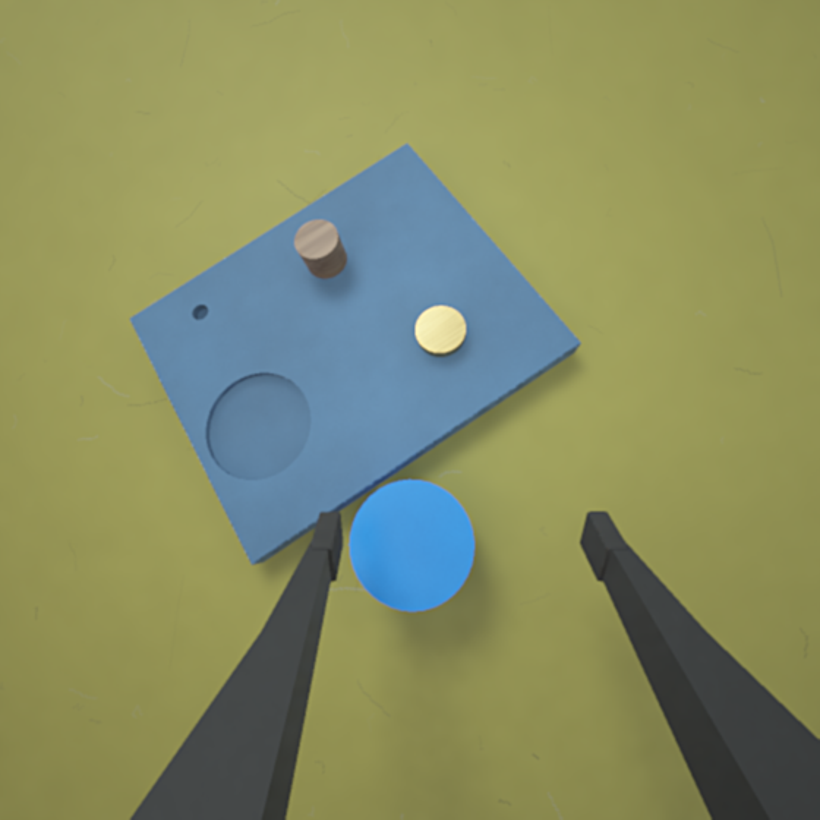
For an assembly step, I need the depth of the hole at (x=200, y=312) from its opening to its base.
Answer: 0.5 centimetres.
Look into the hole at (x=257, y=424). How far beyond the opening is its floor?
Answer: 0.3 centimetres.
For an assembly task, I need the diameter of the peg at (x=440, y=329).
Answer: 2.4 centimetres.
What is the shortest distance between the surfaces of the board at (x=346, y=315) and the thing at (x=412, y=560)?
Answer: 0.7 centimetres.
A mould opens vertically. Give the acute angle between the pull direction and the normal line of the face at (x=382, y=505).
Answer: 0 degrees.
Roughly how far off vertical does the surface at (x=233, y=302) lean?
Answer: 90 degrees.
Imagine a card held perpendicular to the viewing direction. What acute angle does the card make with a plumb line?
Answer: 74 degrees.
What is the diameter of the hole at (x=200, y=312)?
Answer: 0.9 centimetres.
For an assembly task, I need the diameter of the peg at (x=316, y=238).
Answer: 2.2 centimetres.
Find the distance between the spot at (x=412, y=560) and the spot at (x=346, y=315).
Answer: 12.1 centimetres.
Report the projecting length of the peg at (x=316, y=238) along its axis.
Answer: 1.8 centimetres.
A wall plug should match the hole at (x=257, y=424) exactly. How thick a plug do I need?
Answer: 5.3 centimetres.
